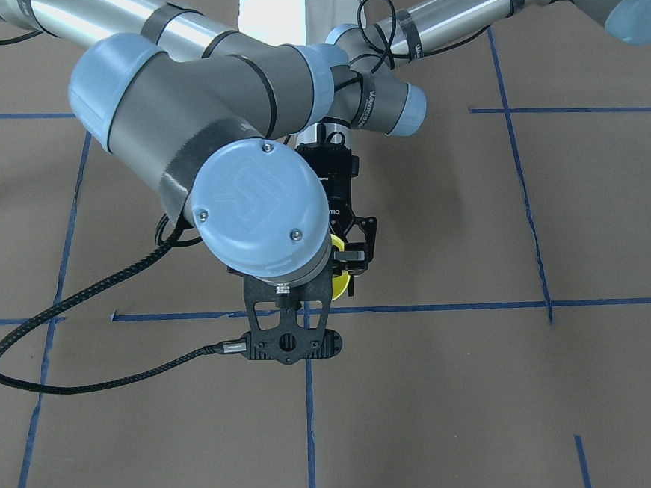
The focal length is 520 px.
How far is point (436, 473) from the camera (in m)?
0.747
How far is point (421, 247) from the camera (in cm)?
89.0
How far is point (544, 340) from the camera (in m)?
0.836
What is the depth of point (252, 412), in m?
0.772
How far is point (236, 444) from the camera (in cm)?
75.1
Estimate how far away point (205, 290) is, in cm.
84.3
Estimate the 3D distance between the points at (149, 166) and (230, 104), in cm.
7.5
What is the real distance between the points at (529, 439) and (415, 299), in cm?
26.8
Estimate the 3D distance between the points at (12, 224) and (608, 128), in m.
1.109
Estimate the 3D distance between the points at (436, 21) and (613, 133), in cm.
46.3
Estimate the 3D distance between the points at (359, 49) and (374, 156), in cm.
22.8
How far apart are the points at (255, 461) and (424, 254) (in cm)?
42.4
